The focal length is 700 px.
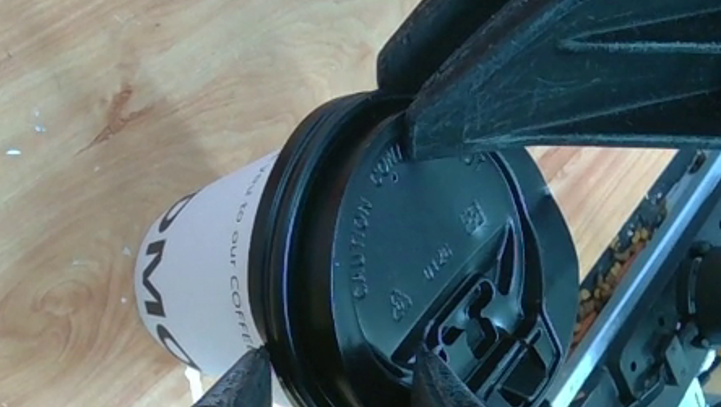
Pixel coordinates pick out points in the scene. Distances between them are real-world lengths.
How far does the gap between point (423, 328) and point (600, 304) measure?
292mm

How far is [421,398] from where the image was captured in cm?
11.9

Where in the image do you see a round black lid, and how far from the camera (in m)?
(424, 278), 0.150 m

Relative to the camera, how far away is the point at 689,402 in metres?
0.451

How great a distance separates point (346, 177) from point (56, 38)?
13.3cm

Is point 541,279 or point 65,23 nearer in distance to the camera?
point 541,279

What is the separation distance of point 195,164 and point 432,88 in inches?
5.00

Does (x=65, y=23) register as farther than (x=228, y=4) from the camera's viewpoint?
No

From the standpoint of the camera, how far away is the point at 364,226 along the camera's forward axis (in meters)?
0.141

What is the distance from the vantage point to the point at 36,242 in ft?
0.698

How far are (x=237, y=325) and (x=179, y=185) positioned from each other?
10.3cm

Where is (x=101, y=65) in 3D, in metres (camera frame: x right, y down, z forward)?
(-0.084, -0.044, 0.232)

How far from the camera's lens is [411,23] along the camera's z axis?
15.9 centimetres

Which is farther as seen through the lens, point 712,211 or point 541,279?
point 712,211

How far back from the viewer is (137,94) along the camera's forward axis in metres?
0.238

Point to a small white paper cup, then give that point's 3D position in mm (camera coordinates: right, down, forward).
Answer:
[205, 278], at (-38, 18, 170)

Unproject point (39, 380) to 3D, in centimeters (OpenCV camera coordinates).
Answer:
(-9.9, 5.4, 20.8)

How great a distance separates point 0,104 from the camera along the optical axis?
0.692ft

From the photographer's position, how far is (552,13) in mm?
132
